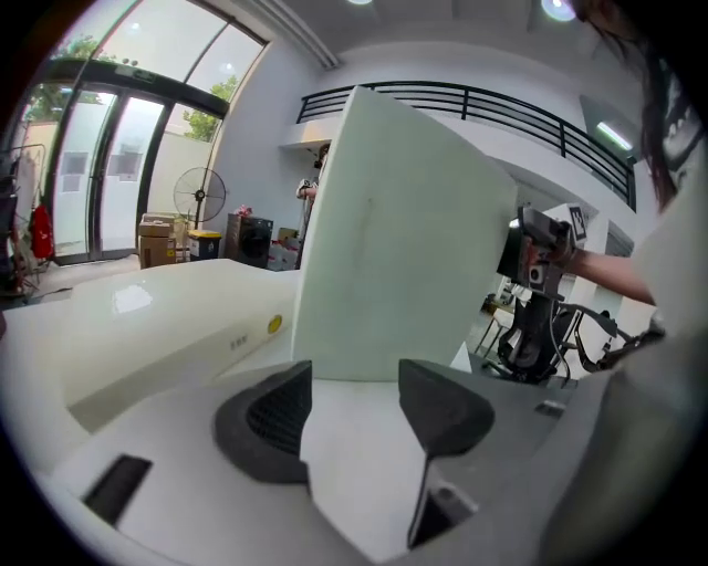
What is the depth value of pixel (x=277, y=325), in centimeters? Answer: 22.7 cm
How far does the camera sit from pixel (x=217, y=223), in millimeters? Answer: 2259 mm
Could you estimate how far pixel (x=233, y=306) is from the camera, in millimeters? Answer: 172 mm
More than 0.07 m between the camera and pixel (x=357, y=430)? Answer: Yes
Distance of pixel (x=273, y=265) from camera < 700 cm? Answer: Yes
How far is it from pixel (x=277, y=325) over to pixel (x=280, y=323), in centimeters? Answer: 0.8 cm
